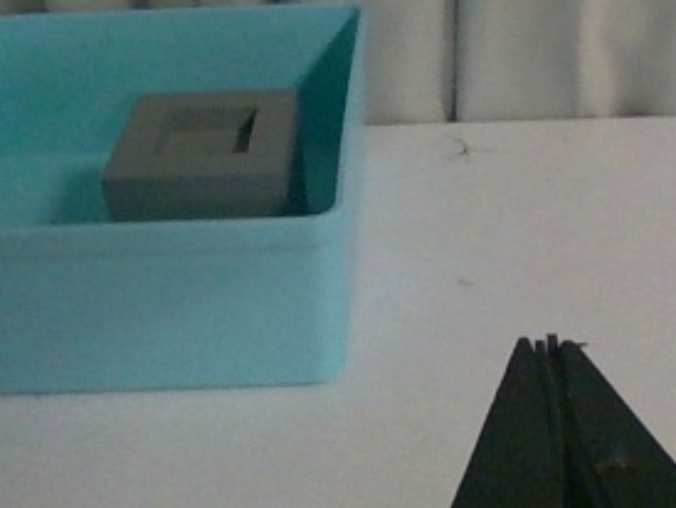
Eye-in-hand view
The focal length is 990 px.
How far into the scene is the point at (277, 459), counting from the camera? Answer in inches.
Approx. 17.8 inches
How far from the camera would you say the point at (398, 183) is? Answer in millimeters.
Approx. 619 millimeters
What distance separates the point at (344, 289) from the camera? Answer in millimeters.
Approx. 464 millimeters
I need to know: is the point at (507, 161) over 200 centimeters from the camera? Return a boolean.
False
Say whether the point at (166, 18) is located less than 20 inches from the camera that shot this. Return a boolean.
False
